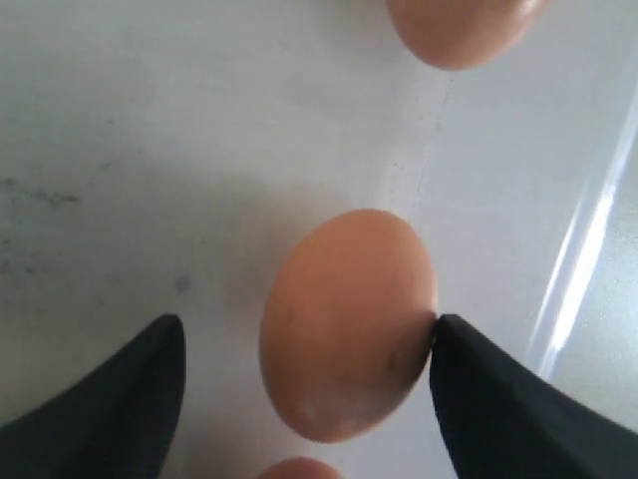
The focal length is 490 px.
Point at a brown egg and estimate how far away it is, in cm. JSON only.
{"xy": [349, 316], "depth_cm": 10.6}
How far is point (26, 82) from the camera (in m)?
0.11
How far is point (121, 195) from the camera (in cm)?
12.1
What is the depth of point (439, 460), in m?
0.18
